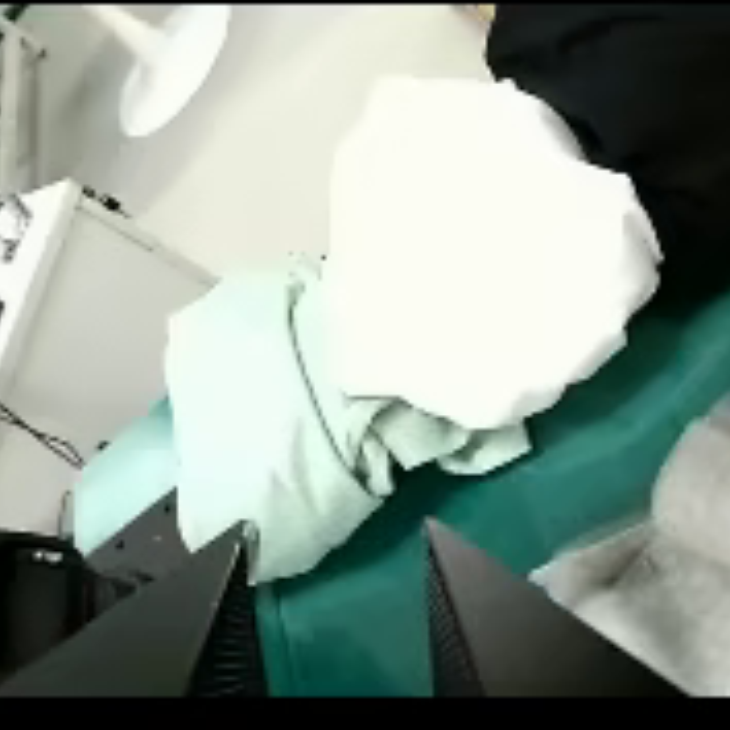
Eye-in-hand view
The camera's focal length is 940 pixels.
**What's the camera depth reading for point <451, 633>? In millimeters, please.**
138 millimetres

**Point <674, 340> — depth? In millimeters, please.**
399 millimetres

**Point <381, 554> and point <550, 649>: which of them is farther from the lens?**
point <381, 554>

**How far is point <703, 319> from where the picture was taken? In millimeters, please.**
394 millimetres

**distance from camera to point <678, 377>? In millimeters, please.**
392 millimetres

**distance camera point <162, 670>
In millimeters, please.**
110 millimetres

